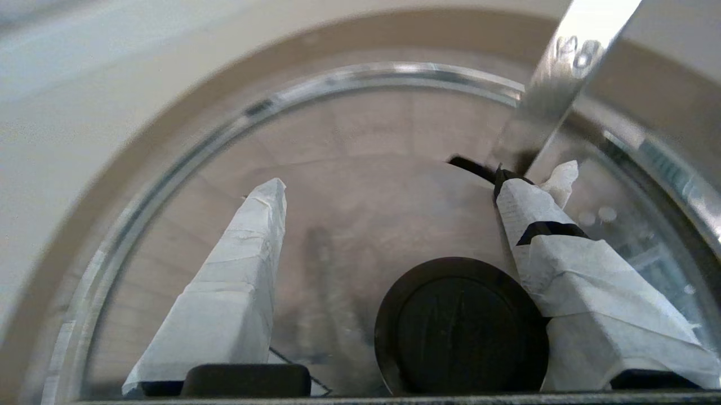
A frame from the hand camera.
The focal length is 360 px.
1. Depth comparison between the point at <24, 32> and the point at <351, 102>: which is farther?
The point at <24, 32>.
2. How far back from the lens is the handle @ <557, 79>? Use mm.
106mm.
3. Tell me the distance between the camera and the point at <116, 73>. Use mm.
221mm.
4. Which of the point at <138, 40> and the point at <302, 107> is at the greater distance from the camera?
The point at <138, 40>.
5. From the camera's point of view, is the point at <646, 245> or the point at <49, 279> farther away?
The point at <49, 279>.
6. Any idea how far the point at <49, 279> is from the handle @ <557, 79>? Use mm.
216mm.
